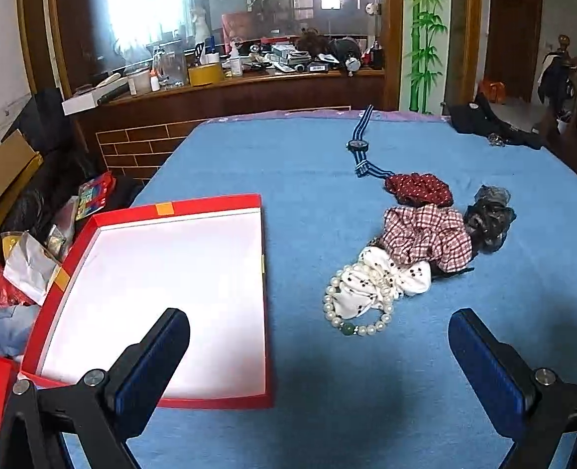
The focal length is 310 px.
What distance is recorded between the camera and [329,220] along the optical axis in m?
0.40

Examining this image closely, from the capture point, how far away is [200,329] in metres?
0.28

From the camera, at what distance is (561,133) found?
197.7 cm

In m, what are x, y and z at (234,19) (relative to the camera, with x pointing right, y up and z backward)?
(-0.206, 0.733, -0.854)

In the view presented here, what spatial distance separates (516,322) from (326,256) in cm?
22.7

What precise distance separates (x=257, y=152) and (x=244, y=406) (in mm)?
471

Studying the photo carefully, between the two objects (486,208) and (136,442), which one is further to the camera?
(486,208)

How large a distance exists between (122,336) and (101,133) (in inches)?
42.08

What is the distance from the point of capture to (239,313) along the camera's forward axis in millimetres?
290

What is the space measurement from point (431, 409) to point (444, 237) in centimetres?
15.9

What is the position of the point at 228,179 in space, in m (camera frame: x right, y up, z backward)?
(-0.102, 0.091, -0.505)

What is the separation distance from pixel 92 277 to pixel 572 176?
885mm

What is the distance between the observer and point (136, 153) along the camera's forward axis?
3.373ft

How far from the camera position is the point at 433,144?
0.57m

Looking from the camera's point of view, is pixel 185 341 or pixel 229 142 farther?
pixel 229 142

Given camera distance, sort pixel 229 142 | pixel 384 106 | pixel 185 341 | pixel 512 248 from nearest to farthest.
pixel 185 341 → pixel 512 248 → pixel 229 142 → pixel 384 106

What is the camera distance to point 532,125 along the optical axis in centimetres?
253.3

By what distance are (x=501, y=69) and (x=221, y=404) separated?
5.02m

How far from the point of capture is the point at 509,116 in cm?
283.0

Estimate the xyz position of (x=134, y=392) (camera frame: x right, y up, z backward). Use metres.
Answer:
(-0.044, -0.044, -0.070)

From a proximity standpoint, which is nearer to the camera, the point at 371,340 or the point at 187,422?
the point at 187,422

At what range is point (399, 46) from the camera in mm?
728

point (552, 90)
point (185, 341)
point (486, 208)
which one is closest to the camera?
point (185, 341)
